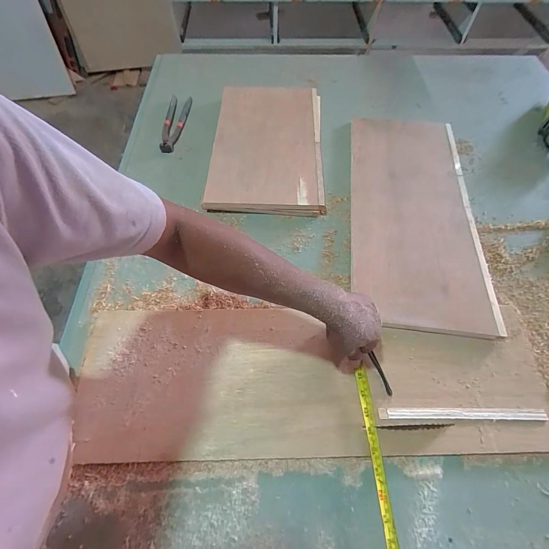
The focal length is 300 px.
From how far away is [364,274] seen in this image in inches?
22.10

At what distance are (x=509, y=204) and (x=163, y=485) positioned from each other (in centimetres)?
88.1

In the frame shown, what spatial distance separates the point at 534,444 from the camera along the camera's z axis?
1.475 ft

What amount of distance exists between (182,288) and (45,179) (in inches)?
14.63

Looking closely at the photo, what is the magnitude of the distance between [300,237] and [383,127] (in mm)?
426

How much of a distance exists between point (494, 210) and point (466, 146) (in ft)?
0.76

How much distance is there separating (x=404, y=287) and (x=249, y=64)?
3.074ft

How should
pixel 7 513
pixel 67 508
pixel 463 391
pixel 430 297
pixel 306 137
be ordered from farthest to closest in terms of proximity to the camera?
pixel 306 137
pixel 430 297
pixel 463 391
pixel 67 508
pixel 7 513

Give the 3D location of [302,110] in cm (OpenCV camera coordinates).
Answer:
(7.2, -41.8, 77.0)

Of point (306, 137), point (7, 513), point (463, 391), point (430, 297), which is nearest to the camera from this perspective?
point (7, 513)

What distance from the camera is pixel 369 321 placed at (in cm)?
41.7

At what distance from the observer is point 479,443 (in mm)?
448

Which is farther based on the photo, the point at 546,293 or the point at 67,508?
the point at 546,293

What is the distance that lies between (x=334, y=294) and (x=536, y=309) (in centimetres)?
45.5

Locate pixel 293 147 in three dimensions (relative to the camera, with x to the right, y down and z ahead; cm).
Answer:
(4.4, -30.1, 71.6)

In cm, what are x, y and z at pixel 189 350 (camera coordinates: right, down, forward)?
(-14.1, 12.6, 50.1)

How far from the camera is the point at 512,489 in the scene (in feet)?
1.40

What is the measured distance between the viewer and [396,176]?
0.71m

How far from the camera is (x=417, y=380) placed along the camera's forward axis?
0.49m

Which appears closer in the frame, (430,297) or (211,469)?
(211,469)

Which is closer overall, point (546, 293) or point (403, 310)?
point (403, 310)

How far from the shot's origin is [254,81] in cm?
109.7

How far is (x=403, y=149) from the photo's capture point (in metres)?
0.76
